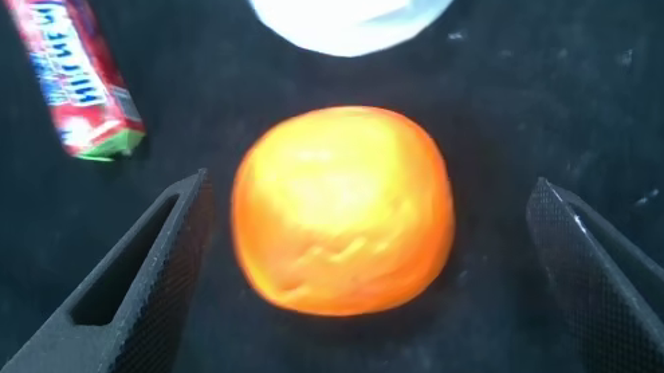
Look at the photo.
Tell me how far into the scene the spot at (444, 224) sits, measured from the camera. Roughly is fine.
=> 13 cm
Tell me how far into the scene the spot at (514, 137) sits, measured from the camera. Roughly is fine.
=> 18 cm
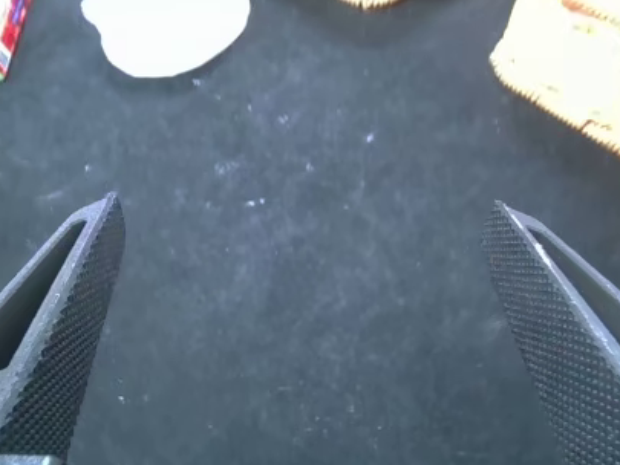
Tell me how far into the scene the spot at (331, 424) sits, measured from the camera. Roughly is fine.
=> 21 cm
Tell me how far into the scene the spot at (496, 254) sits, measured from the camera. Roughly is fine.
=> 13 cm
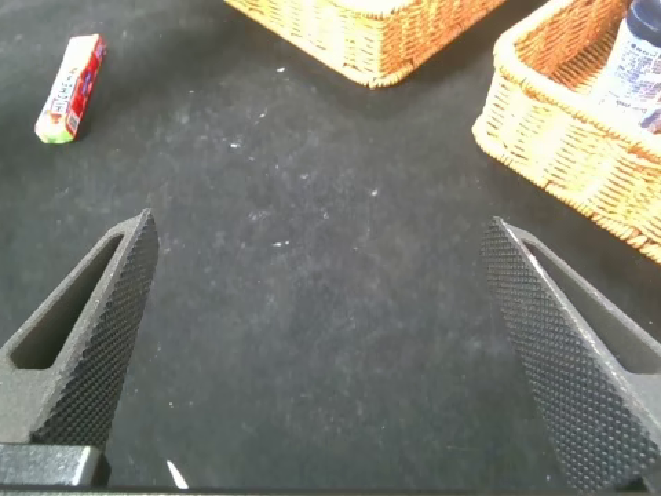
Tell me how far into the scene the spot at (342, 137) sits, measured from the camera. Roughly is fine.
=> 34 cm
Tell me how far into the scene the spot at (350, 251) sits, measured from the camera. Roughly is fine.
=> 29 cm
